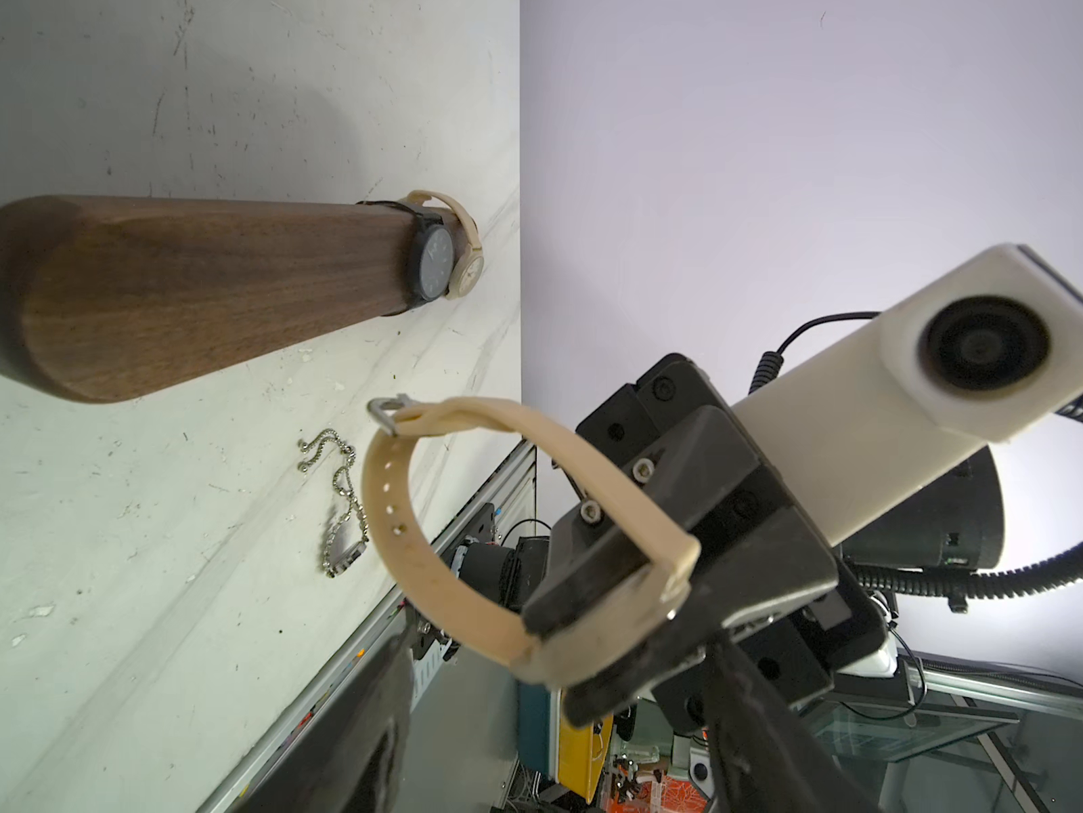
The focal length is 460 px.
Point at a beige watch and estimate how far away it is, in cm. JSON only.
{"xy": [562, 658], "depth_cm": 7.7}
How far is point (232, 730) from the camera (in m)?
0.26
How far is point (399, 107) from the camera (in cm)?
36.4
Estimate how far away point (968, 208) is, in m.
0.58
